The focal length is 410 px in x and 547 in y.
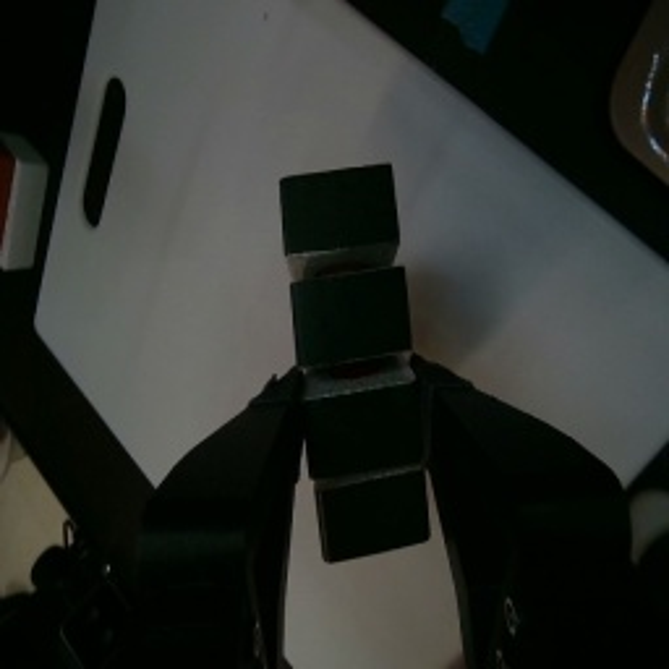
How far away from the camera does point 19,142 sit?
0.320 meters

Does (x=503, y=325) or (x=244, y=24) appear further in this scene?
(x=244, y=24)

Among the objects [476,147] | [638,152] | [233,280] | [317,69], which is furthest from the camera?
[233,280]

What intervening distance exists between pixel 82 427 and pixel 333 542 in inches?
12.33

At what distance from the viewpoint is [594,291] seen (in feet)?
0.571

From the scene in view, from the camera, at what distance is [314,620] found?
0.867 feet

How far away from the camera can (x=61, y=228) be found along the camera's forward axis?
320mm

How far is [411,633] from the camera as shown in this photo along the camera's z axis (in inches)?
9.26

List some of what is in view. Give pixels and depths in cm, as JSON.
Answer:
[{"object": "sushi roll", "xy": [348, 335], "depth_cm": 12.2}]

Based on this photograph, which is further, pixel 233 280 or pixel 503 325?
pixel 233 280

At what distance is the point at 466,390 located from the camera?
0.112 meters

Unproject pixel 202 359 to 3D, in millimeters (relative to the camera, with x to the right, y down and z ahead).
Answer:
(-91, 12, 275)

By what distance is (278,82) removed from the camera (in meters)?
0.225

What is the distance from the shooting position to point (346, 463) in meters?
0.118

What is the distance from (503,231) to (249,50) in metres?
0.158

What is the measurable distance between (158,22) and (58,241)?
16.0 cm

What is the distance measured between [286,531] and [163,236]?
0.214 metres

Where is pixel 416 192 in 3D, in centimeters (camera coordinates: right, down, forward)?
(3.9, -5.3, 20.1)
